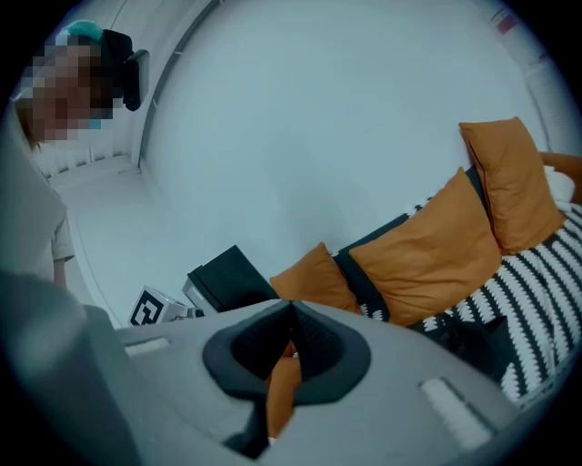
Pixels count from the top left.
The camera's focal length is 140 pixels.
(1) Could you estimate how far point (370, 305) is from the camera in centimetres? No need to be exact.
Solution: Somewhere near 57cm.
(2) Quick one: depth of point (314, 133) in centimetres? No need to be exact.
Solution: Looks like 50cm.
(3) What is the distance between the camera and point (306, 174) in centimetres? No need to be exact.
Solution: Roughly 59cm from the viewpoint.
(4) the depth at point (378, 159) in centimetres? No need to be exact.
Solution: The camera is 46cm from point (378, 159).
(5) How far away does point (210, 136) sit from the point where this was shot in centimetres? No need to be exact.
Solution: Estimated at 67cm.
